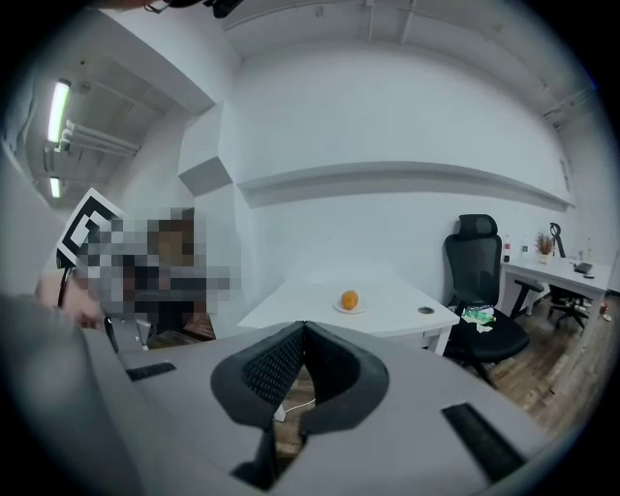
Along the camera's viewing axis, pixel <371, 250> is 91.7 cm out.
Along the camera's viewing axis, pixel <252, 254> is 102.2 cm out.
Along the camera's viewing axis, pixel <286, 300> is 68.1 cm out.
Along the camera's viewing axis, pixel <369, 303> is 57.7 cm out.
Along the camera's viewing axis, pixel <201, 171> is 76.1 cm out.
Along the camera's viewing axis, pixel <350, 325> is 44.3 cm out.
